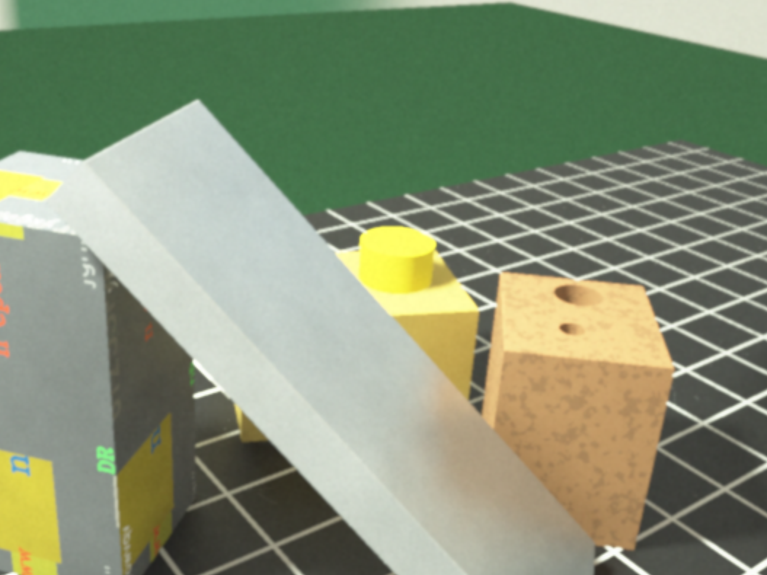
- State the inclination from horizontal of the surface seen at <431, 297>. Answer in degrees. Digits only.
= 0
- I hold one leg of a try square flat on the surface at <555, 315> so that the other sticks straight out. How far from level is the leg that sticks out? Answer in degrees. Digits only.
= 90
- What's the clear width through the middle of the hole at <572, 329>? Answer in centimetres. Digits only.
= 0.9
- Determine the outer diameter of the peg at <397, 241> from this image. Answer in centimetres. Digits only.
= 3.0
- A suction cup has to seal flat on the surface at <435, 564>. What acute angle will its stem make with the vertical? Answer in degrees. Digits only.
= 90
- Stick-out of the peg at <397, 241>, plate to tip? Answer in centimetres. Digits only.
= 1.6
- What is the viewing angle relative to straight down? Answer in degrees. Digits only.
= 65
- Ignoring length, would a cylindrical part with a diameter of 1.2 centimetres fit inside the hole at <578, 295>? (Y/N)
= Y.
